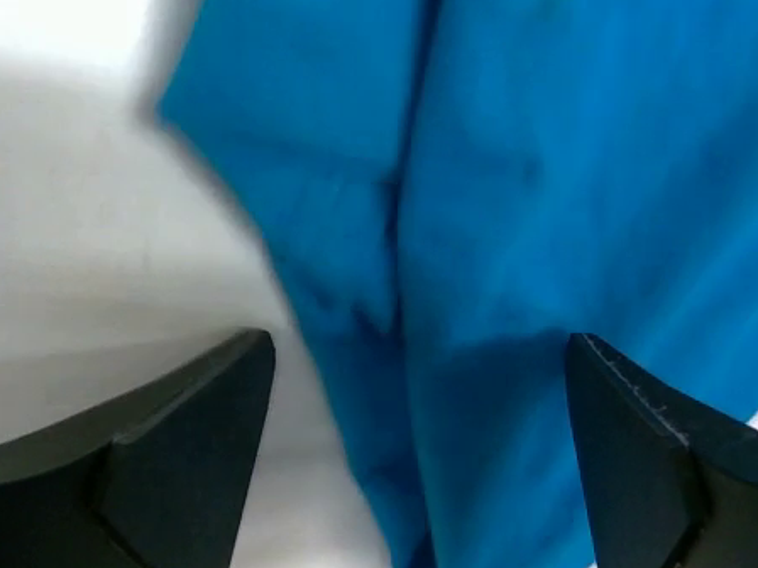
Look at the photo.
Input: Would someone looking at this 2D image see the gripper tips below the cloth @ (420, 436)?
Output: No.
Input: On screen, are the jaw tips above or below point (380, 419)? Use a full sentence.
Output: The jaw tips appear above point (380, 419) in the frame.
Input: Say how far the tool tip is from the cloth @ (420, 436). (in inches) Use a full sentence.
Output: Right now, the cloth @ (420, 436) is 0.8 inches from the gripper tips.
